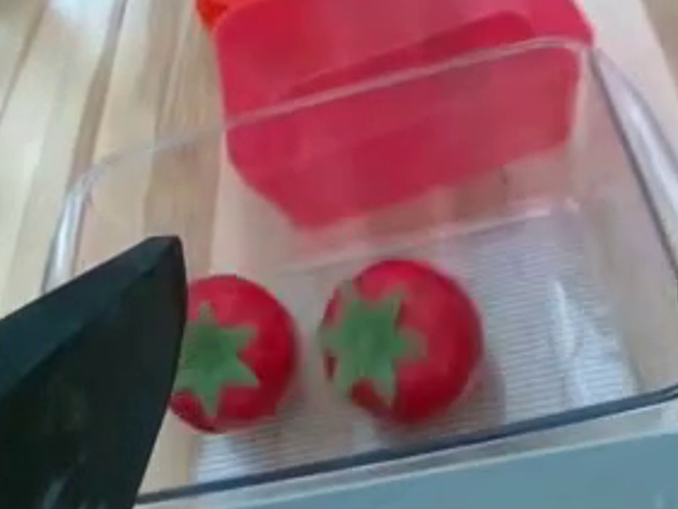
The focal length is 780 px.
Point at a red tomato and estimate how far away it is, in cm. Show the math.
Location: (404, 319)
Opposite edges: (328, 304), (471, 375)
Size in pixels = √((471 − 328)² + (375 − 304)²) = 160 px
Real size ≈ 6.1 cm
Distance = focal length × real size ÷ size in pixels = 780 × 6.1 ÷ 160 = 29.7 cm
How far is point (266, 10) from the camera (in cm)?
45.5
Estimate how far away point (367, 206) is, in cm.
41.5
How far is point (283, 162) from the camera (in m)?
0.373
